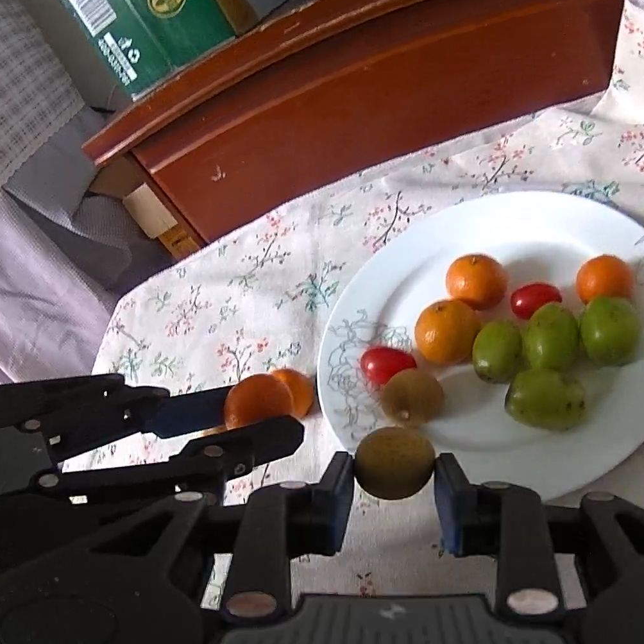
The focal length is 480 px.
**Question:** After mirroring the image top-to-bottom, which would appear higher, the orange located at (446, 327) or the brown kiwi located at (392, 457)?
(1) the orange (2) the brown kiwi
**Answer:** (2)

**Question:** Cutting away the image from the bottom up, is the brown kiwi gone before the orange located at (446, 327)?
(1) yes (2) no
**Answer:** (1)

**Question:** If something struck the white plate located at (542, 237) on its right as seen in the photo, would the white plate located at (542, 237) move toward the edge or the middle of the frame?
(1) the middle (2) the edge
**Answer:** (1)

